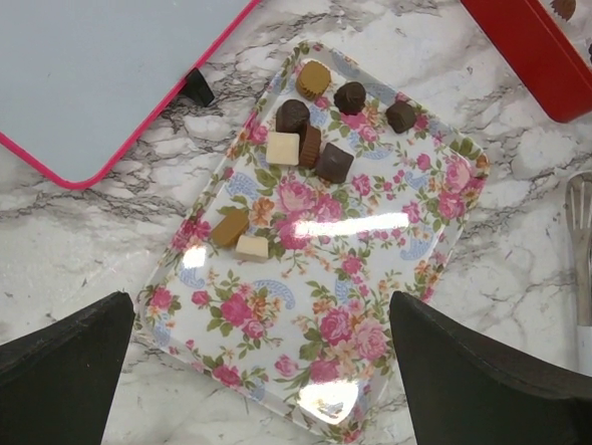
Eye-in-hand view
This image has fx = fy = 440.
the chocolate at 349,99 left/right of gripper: right
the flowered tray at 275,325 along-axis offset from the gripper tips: 4.0 inches
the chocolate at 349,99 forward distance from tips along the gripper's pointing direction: 10.3 inches
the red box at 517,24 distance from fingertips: 16.2 inches
